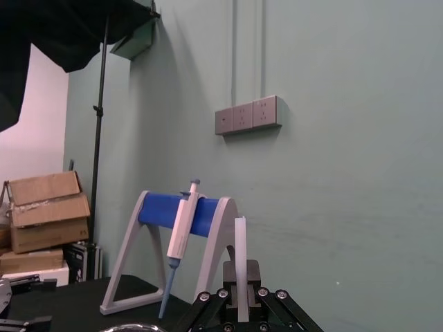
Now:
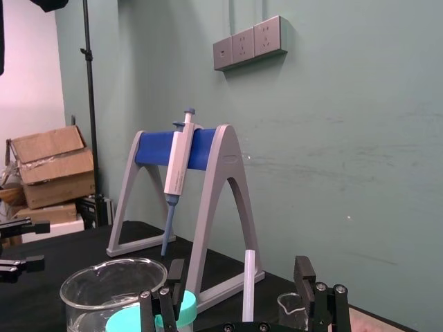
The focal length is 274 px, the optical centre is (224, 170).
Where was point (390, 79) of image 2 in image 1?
[371, 158]
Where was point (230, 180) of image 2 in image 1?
[229, 248]
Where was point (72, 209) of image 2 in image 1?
[59, 255]
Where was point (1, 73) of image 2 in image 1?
[16, 122]
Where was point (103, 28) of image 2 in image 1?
[113, 85]
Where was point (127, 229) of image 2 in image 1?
[122, 285]
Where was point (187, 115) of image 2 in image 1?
[193, 185]
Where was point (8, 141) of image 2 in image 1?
[6, 183]
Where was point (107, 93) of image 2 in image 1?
[110, 142]
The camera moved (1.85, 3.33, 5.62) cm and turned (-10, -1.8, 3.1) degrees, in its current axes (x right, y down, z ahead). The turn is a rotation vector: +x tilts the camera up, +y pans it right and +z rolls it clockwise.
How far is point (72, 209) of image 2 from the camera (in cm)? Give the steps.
In image 1: (59, 255)
Lens distortion: small
Without the rotation = (59, 255) rotated by (10, 1.8, -3.1) degrees = (80, 212)
Parallax in x = 80 - 72 = 8 px, too small to triangulate
Depth ≈ 172.0 cm
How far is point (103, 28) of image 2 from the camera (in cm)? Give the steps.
In image 1: (113, 85)
Lens distortion: small
Without the rotation = (113, 85) rotated by (10, 1.8, -3.1) degrees = (109, 37)
Parallax in y = 37 - 28 = 9 px, too small to triangulate
Depth ≈ 163.2 cm
